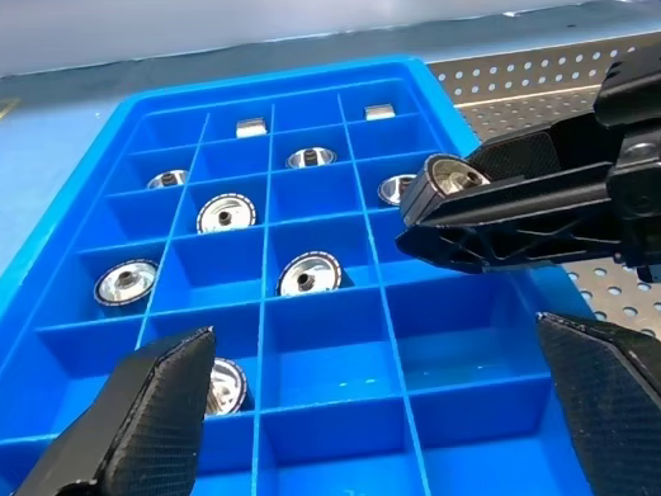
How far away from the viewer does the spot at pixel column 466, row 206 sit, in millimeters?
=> It's 161 millimeters away.
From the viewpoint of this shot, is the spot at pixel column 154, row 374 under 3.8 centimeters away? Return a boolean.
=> False
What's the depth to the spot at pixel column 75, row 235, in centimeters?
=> 27.4 centimeters, roughly.
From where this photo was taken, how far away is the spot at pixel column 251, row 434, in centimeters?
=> Its depth is about 19.4 centimeters.
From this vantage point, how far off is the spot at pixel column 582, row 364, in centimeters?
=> Around 8.6 centimeters.
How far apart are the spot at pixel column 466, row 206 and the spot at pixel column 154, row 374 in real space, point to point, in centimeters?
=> I get 11.4 centimeters.
